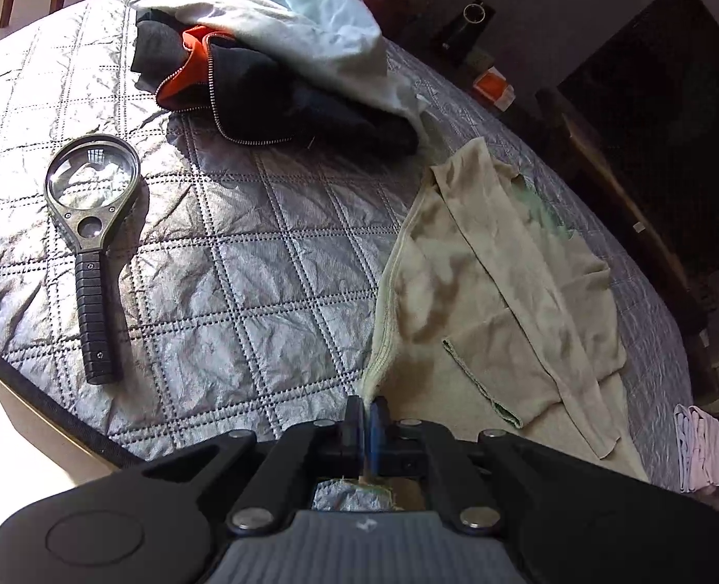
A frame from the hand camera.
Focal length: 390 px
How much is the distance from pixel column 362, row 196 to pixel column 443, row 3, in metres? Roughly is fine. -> roughly 1.32 m
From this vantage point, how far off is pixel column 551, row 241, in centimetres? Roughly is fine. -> roughly 43 cm
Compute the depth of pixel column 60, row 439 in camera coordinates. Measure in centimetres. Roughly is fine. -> roughly 13 cm
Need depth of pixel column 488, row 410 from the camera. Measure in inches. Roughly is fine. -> roughly 10 in
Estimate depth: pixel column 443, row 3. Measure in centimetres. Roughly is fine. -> roughly 111 cm
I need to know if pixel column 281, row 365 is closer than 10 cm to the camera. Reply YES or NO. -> NO
